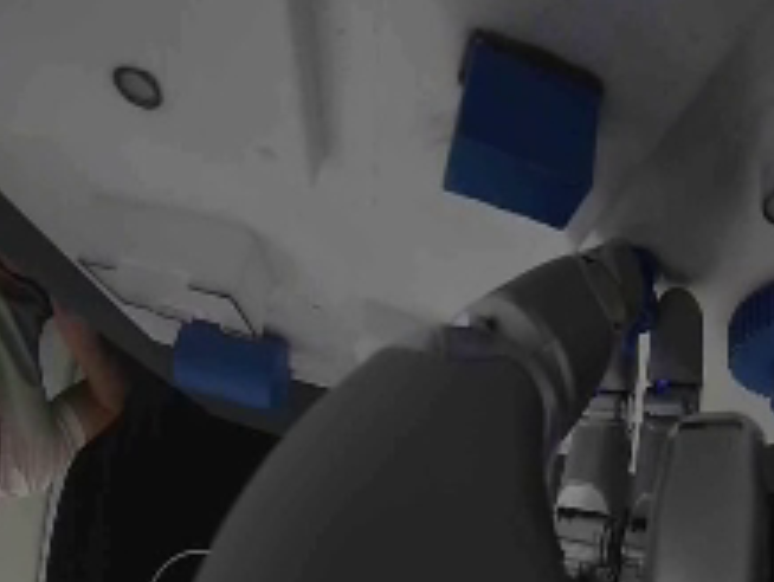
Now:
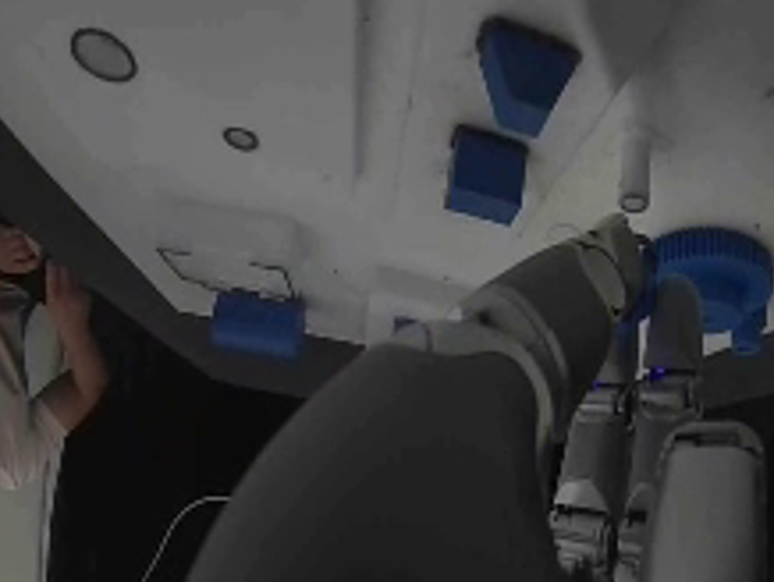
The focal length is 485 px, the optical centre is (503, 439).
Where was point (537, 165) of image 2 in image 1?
[617, 126]
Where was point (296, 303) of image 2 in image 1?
[269, 340]
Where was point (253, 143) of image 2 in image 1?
[156, 95]
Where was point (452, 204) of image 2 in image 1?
[460, 182]
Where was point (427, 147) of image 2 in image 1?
[420, 84]
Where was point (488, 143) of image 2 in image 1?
[528, 72]
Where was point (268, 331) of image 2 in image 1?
[239, 375]
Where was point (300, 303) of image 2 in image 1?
[274, 340]
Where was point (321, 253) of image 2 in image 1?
[292, 278]
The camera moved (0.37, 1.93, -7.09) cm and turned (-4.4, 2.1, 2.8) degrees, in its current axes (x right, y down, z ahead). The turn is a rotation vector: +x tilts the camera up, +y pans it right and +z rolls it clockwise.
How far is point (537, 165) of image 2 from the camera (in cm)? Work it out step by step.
In image 1: (617, 126)
Lens distortion: too large to triangulate
Depth ≈ 14.6 cm
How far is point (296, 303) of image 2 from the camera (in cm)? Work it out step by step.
In image 1: (269, 340)
Lens distortion: too large to triangulate
Depth ≈ 30.6 cm
